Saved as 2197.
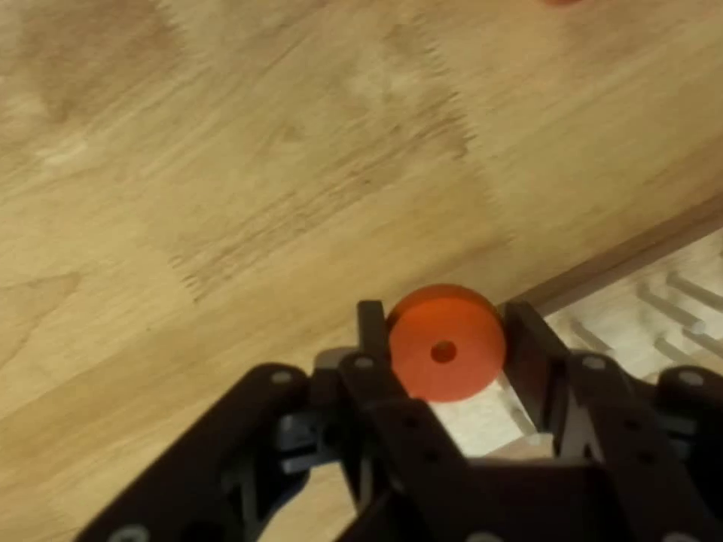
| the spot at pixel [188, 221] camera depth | 22.2 cm |
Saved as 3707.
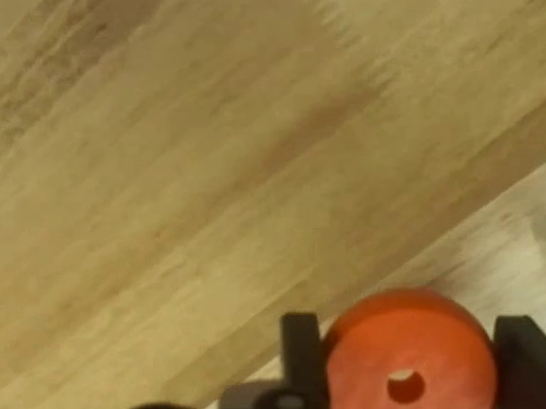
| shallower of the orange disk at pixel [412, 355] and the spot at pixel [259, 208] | The orange disk at pixel [412, 355] |
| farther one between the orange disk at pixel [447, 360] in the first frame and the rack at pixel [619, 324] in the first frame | The rack |
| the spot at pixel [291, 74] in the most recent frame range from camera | 19.7 cm |
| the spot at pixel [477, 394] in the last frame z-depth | 15.6 cm |
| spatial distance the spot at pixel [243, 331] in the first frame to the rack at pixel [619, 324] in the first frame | 16.9 cm |
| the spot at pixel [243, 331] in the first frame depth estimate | 24.1 cm |
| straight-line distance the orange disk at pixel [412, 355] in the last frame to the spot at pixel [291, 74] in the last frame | 7.7 cm |
